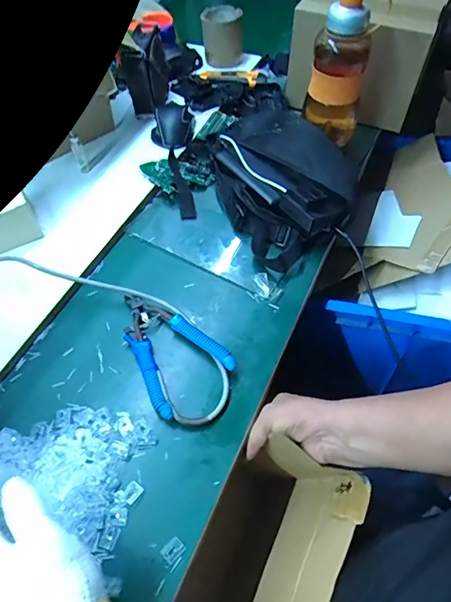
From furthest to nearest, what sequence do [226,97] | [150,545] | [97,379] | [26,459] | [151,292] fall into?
1. [226,97]
2. [151,292]
3. [97,379]
4. [26,459]
5. [150,545]

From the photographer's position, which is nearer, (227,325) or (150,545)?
(150,545)

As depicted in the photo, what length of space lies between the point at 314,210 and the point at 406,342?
0.836 ft

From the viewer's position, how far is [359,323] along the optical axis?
65.1cm

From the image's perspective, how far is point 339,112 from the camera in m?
0.68

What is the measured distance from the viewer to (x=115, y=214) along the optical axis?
26.31 inches

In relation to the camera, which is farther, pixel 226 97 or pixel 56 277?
pixel 226 97

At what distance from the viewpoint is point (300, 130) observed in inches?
27.46

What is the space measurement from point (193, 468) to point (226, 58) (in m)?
0.82

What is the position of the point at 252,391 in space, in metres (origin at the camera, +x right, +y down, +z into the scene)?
(0.032, 0.108, 0.499)

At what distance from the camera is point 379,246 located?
0.74 meters

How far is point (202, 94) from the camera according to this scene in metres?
0.83

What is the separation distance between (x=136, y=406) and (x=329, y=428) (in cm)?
22.0

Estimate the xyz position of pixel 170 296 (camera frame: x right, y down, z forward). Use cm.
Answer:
(-7.6, -0.5, 58.9)

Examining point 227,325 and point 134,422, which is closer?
point 134,422

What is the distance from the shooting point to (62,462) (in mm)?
443

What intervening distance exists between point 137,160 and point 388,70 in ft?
1.45

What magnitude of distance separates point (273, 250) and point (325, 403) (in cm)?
25.9

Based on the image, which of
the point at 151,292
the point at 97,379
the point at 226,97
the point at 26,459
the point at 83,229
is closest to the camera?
the point at 26,459

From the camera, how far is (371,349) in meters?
0.67

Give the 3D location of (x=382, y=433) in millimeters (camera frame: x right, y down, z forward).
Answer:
(158, 133, 420)

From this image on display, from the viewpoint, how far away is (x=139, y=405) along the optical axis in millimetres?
495

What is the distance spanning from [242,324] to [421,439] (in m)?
0.25
